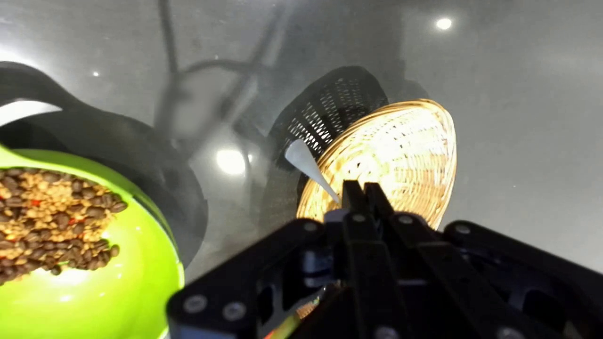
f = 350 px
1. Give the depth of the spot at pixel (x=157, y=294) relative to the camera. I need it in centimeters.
approximately 29.0 centimeters
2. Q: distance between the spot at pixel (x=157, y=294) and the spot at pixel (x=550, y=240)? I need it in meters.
approximately 0.653 meters
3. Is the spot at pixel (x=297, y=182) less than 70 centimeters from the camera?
yes
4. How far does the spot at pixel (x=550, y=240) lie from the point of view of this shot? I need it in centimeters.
approximately 61.7 centimeters
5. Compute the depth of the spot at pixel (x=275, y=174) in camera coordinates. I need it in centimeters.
approximately 36.4 centimeters
